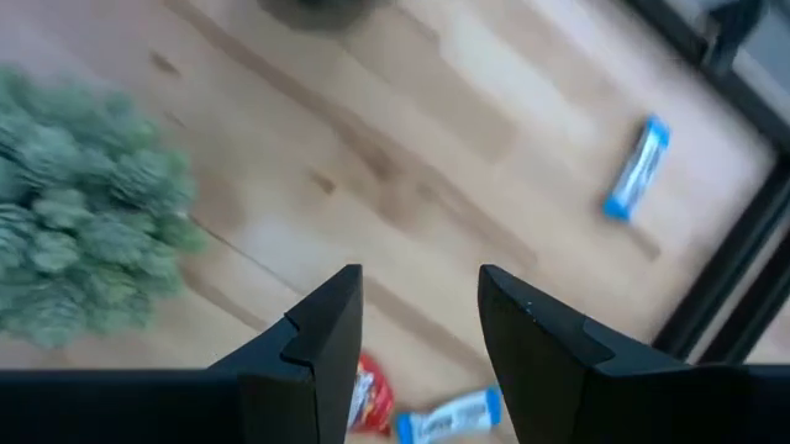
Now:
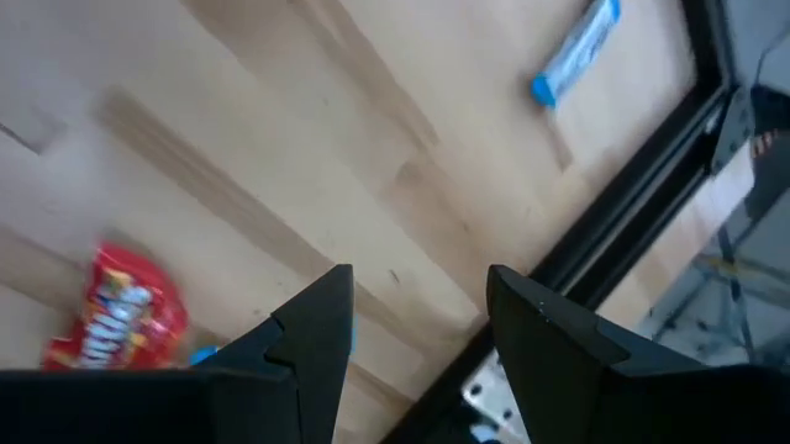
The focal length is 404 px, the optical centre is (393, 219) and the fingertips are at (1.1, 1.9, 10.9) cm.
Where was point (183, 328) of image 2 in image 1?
[390, 400]
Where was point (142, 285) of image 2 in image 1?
[369, 373]
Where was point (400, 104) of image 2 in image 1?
[507, 240]
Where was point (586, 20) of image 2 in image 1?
[638, 152]
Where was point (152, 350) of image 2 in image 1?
[375, 414]
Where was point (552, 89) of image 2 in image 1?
[621, 207]
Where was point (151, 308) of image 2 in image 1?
[374, 387]
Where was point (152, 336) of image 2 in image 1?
[375, 405]
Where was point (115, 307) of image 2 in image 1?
[356, 387]
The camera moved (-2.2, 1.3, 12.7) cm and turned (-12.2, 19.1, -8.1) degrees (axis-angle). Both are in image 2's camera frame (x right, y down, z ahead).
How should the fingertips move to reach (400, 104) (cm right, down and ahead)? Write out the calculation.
In image 1: (507, 240)
Lens distortion: small
Corrected for the turn = (507, 240) rotated by (12.2, -19.1, 8.1) degrees = (372, 160)
Disparity in y = 160 - 104 = 56 px
Pixels from centre = 160 - 219 = -59 px
Depth = (focal length × move down - pixels from centre × move ahead) / disparity = (404 × 1.3 - (-59) × 12.7) / 56 = (525.2 - (-749.3)) / 56 = 1274.5 / 56 = 22.8 cm
Right of the camera = (x - centre x) × depth / focal length = (400 - 393) × 22.8 / 404 = 0.4 cm
Down from the camera = (y - centre y) × depth / focal length = (104 - 219) × 22.8 / 404 = -6.5 cm
From the fingertips = (right, down, depth) - fingertips = (0.4, -6.5, 22.8) - (1.1, 1.9, 10.9) = (-0.7, -8.4, 11.9) cm
Between the fingers? no
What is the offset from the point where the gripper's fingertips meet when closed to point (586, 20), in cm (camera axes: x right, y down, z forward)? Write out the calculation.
In image 1: (638, 152)
Lens distortion: small
Corrected for the turn = (638, 152) rotated by (12.2, -19.1, 8.1) degrees = (499, 98)
Disparity in x = 499 - 586 = -87 px
Pixels from centre = 499 - 393 = 106 px
Depth = (focal length × move right - pixels from centre × move ahead) / disparity = (404 × (-2.2) - 106 × 12.7) / (-87) = (-888.8 - 1346.2) / (-87) = -2235 / (-87) = 25.7 cm
Right of the camera ≈ 12.5 cm
Down from the camera ≈ -12.8 cm
From the fingertips = (right, down, depth) - fingertips = (12.5, -12.8, 25.7) - (1.1, 1.9, 10.9) = (11.4, -14.7, 14.8) cm
Between the fingers? no
